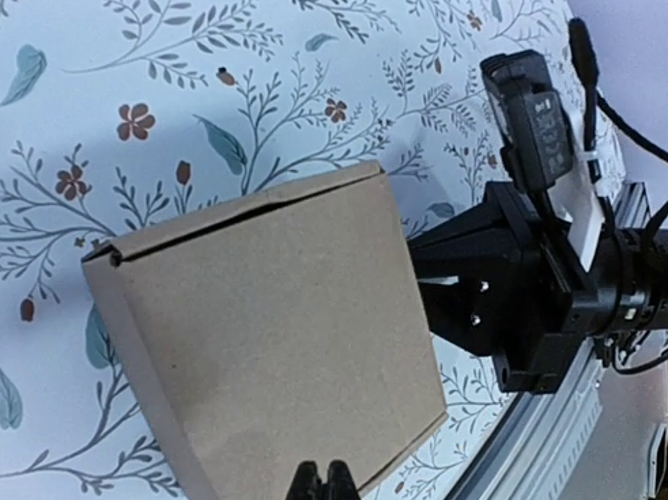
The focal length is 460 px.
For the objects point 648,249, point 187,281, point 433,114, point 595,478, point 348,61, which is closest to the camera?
point 187,281

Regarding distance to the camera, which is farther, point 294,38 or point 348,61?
point 348,61

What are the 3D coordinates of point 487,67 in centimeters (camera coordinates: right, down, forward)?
(6.0, -7.1, 16.5)

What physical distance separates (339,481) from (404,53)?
10.05 inches

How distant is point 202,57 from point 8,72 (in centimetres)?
8.4

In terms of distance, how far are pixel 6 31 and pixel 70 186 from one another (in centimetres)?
7.0

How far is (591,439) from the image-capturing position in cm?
43.2

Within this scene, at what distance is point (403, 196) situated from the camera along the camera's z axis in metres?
0.260

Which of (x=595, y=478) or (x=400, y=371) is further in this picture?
(x=595, y=478)

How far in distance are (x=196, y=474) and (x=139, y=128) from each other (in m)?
0.131

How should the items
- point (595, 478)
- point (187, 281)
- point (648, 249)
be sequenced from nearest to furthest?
point (187, 281), point (648, 249), point (595, 478)

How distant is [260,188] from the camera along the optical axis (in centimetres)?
20.5

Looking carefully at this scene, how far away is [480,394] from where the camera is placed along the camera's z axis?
299 millimetres

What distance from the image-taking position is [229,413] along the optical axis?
0.403 feet

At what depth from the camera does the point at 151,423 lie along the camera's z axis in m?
0.153

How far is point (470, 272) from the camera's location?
19.5cm

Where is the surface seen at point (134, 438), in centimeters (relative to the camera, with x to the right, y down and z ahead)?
(-7.9, 7.5, 16.2)

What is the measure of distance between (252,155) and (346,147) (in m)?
0.055

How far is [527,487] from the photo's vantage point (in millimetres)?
340

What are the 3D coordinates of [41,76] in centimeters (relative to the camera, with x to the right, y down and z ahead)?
(-11.2, -6.7, 14.5)

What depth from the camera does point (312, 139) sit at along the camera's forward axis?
0.732 ft

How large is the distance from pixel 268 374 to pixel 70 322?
81mm

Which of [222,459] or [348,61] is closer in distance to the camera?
[222,459]
